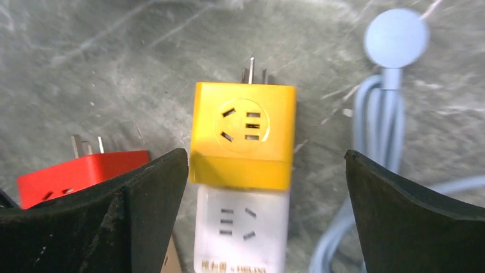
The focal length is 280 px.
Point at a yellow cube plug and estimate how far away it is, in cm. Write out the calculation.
Position in the image: (243, 126)
Edge pixels: (193, 118), (294, 127)
Size in pixels = √((294 − 193)² + (127 − 118)²) = 101 px
Physical size ≈ 5.8 cm
Depth = focal length × physical size ÷ size in pixels = 280 × 5.8 ÷ 101 = 16.1 cm
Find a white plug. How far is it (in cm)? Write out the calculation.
Position in the image: (241, 217)
Edge pixels: (195, 229), (287, 235)
Size in pixels = √((287 − 195)² + (235 − 229)²) = 92 px
Physical size ≈ 5.5 cm
Depth = focal length × physical size ÷ size in pixels = 280 × 5.5 ÷ 92 = 16.7 cm
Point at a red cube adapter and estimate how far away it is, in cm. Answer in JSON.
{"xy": [68, 177], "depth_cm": 17.1}
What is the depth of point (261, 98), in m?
0.156
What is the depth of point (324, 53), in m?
0.209
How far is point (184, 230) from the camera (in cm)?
23.2
